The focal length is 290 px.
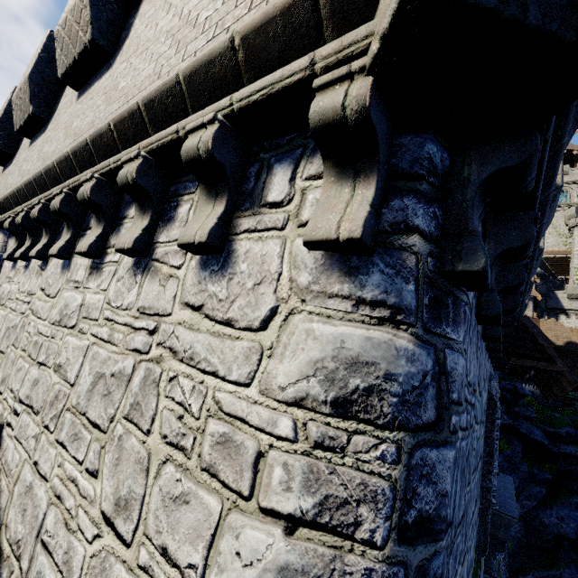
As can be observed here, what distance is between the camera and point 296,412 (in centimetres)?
132

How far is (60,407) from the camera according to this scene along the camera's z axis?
2672mm

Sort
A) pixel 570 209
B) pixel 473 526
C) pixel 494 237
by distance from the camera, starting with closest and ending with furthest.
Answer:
pixel 494 237 < pixel 473 526 < pixel 570 209

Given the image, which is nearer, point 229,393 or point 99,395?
point 229,393

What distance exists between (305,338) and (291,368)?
16 centimetres

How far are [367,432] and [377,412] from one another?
95 mm

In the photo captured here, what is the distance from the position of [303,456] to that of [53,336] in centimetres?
342

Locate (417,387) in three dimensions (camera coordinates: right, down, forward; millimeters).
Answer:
(588, 452, 1321)

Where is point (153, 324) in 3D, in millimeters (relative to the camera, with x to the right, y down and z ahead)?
(-1026, 269, 2182)

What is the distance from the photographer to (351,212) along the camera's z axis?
1.37m

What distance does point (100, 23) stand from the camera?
12.6 feet

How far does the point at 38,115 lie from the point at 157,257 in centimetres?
589

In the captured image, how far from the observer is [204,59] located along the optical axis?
6.48ft

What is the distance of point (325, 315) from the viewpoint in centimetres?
140

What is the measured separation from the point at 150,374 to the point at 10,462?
2441mm

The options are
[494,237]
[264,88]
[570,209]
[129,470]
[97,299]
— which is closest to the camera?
[264,88]

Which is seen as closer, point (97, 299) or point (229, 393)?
point (229, 393)

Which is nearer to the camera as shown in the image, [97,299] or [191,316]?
[191,316]

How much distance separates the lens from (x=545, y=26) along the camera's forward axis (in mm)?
1025

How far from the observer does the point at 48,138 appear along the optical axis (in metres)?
5.17

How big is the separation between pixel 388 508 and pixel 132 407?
1.73 metres

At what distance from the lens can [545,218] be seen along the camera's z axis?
2.89 meters

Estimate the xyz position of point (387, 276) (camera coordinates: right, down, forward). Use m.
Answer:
(0.47, -0.06, 1.38)
